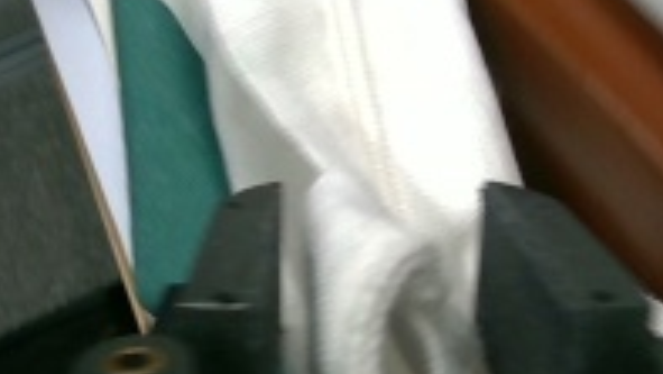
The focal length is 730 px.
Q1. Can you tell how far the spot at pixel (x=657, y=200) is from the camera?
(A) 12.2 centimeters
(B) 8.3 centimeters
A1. (A)

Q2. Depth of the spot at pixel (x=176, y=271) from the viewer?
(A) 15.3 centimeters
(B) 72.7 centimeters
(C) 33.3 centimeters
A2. (A)

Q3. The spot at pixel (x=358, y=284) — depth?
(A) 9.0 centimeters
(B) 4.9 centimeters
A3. (A)

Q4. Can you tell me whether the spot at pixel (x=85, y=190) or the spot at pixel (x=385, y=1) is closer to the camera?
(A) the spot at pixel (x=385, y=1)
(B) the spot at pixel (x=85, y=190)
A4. (A)

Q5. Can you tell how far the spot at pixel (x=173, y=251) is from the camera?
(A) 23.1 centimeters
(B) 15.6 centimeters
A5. (B)

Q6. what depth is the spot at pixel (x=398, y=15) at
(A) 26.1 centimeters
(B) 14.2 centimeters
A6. (B)

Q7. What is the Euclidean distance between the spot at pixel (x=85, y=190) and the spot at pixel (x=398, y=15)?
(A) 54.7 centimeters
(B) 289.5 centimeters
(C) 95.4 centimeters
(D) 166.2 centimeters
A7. (C)

